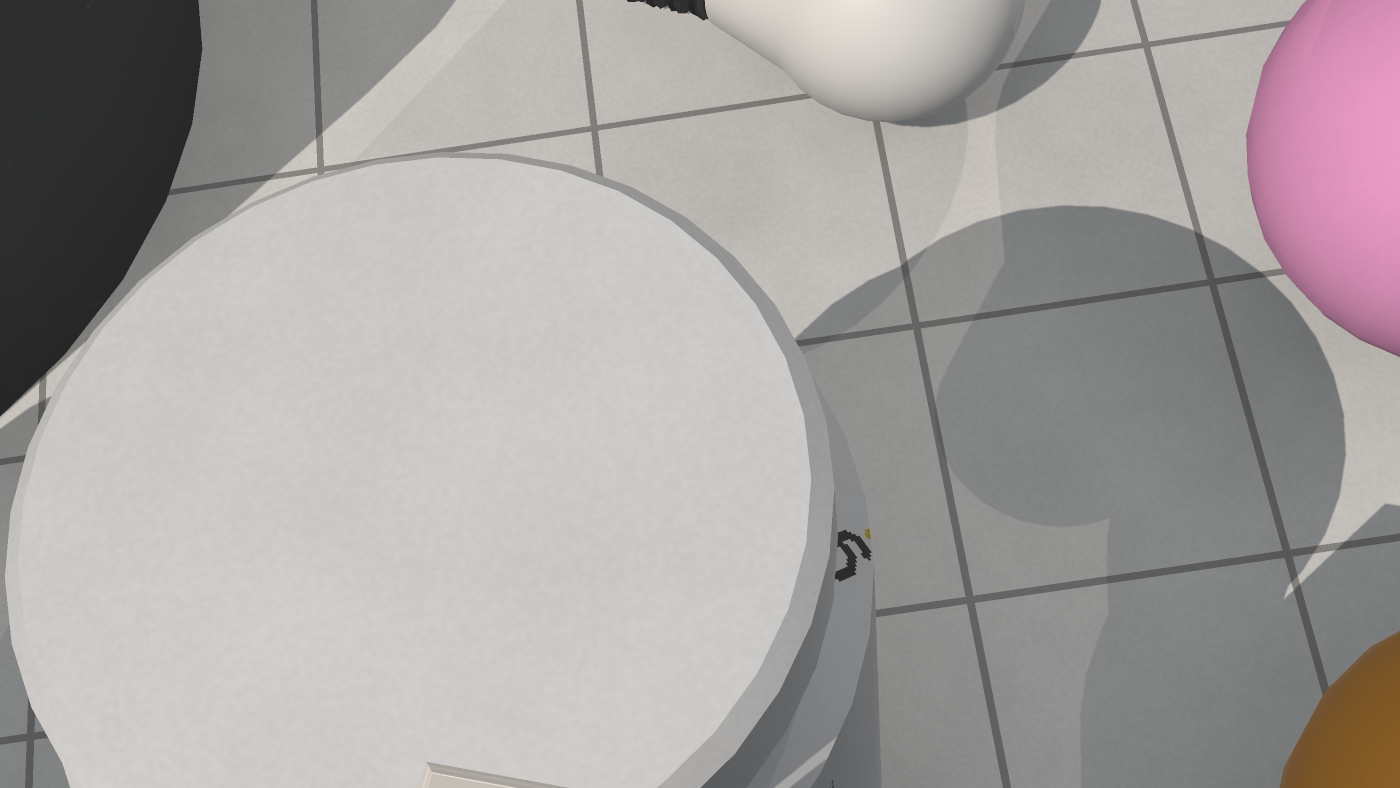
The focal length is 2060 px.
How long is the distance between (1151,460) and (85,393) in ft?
0.614

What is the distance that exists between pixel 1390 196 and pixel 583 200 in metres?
0.139

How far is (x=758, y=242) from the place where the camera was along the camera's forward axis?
354mm

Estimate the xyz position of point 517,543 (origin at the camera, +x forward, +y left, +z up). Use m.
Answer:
(0.184, 0.016, -0.013)

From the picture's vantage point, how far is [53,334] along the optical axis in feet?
1.149

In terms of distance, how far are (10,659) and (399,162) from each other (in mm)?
164

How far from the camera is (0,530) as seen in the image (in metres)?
0.341

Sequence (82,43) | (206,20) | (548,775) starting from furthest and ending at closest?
(206,20), (82,43), (548,775)

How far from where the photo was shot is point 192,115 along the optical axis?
0.377 metres

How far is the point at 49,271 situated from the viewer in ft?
1.121

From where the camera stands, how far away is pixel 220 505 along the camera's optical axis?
0.617ft

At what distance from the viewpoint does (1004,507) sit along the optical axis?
1.074 feet

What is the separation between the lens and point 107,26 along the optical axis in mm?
337

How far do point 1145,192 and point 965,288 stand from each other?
0.036 metres

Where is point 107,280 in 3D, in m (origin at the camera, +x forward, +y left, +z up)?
(0.358, 0.103, 0.020)

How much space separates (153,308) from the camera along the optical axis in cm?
19.9

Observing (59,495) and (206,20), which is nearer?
(59,495)

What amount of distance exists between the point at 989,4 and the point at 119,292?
157 mm

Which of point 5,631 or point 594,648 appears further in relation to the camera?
point 5,631

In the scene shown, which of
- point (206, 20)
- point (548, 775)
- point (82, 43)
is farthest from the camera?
point (206, 20)

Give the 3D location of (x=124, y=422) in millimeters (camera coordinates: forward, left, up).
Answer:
(193, 54, -3)

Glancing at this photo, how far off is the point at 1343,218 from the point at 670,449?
14.6 cm
